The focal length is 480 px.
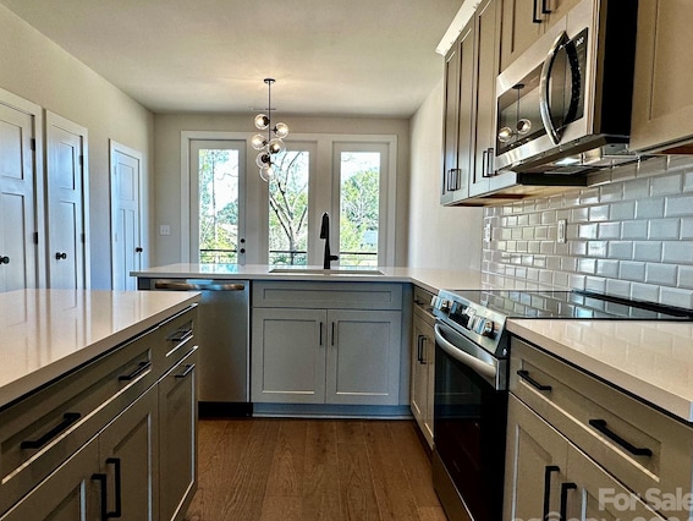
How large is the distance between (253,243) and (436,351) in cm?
405

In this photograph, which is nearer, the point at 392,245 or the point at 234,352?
the point at 234,352

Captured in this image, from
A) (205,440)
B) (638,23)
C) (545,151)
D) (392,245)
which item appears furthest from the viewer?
(392,245)

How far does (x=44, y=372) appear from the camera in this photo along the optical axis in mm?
796

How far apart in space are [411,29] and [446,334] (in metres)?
2.36

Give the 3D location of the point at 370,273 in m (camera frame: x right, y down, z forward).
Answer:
(0.16, 0.09, 3.17)

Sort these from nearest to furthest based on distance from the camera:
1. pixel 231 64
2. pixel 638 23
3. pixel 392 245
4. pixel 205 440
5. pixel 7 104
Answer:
1. pixel 638 23
2. pixel 205 440
3. pixel 7 104
4. pixel 231 64
5. pixel 392 245

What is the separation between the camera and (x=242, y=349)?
113 inches

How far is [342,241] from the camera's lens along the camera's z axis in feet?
19.2

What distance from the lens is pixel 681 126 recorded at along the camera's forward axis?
3.44ft

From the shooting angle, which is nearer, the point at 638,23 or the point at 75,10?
the point at 638,23

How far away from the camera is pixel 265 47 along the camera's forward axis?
3605mm

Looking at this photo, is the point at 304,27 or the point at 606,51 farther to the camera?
the point at 304,27

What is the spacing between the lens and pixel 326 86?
14.9ft

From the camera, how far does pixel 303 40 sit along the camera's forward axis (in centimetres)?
349

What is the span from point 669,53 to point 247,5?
2.55 m

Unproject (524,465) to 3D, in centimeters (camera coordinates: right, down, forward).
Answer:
(46, 53, 123)

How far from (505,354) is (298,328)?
170 centimetres

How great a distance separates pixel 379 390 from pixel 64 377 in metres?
2.23

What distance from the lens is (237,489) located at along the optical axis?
208 centimetres

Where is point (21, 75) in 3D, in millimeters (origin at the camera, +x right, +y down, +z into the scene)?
(-2222, -1265, 3217)

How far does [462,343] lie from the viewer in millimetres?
1666

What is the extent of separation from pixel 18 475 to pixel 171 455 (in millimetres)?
813
